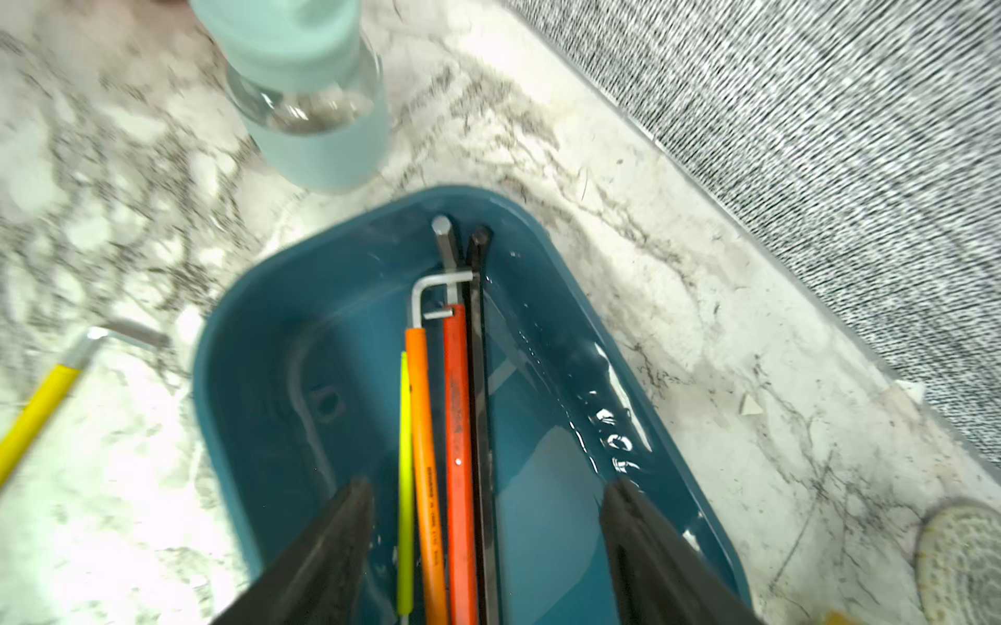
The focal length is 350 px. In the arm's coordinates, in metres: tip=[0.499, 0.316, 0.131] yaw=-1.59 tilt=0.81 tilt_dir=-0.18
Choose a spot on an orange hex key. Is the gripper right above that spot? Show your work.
Orange hex key: pixel (426, 460)
Where the gripper would land: (458, 471)
Error right in the image ~ -0.017 m
Error up in the image ~ 0.005 m
Image right, in the arm's axes = (cos(yaw), sin(yaw)) = (cos(-1.59), sin(-1.59)) = (-0.019, -1.000)
Image up, in the arm's axes = (-sin(yaw), cos(yaw)) = (1.000, -0.019)
Move = error right * image right + error up * image up = -0.017 * (-0.019, -1.000) + 0.005 * (1.000, -0.019) = (0.005, 0.017) m
Goal = tip + move = (0.499, 0.316) + (0.005, 0.017) = (0.504, 0.333) m
Length of the move = sqrt(0.005**2 + 0.017**2) = 0.018 m
Lined up (within 0.02 m)? 0.018 < 0.02, so yes
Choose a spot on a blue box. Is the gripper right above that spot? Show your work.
Blue box: pixel (254, 335)
Where the gripper would land: (458, 471)
Error right in the image ~ -0.102 m
Error up in the image ~ 0.058 m
Image right, in the arm's axes = (cos(yaw), sin(yaw)) = (cos(-1.59), sin(-1.59)) = (-0.019, -1.000)
Image up, in the arm's axes = (-sin(yaw), cos(yaw)) = (1.000, -0.019)
Move = error right * image right + error up * image up = -0.102 * (-0.019, -1.000) + 0.058 * (1.000, -0.019) = (0.060, 0.101) m
Goal = tip + move = (0.499, 0.316) + (0.060, 0.101) = (0.559, 0.417) m
Length of the move = sqrt(0.060**2 + 0.101**2) = 0.117 m
Lined up (within 0.02 m)? 0.117 >= 0.02, so no
